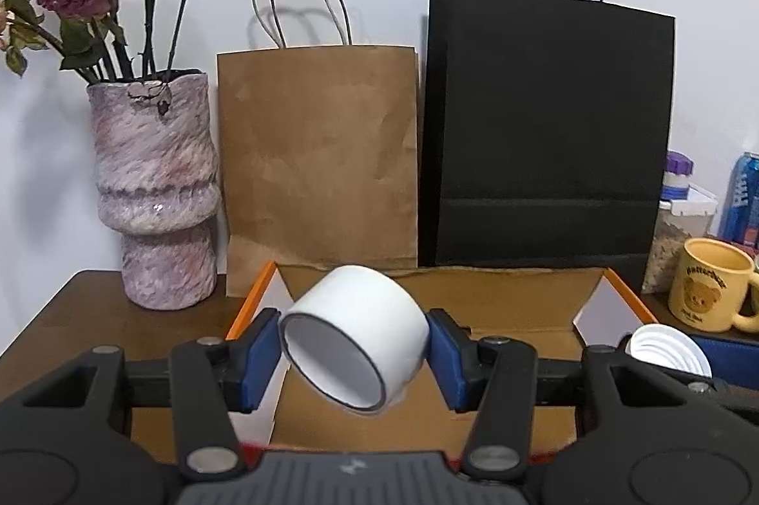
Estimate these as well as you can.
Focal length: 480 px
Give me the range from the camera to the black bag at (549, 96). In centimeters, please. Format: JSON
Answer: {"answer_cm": 42.0}
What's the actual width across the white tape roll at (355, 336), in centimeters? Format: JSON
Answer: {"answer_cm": 4.0}
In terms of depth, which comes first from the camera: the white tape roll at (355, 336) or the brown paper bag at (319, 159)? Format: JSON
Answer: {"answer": "white tape roll"}
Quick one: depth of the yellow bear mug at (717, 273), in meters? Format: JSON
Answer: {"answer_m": 0.398}
